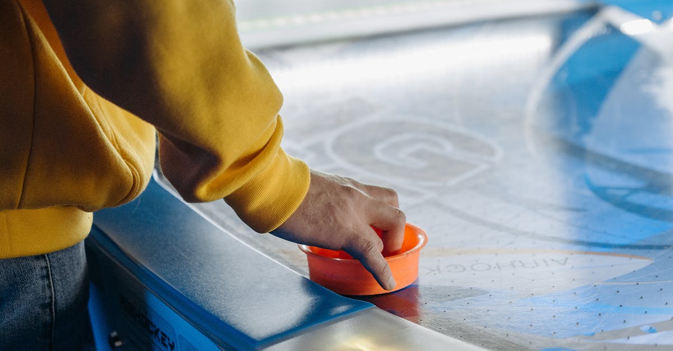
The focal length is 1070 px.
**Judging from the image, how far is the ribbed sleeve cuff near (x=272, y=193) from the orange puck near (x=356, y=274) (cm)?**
Approx. 13.5 centimetres

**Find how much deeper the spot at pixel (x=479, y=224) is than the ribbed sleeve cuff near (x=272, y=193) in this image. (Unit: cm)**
Approx. 30.6 centimetres

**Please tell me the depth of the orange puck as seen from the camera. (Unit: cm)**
Approx. 93.2 centimetres

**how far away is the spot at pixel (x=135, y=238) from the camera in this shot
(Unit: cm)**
Approx. 103.7 centimetres

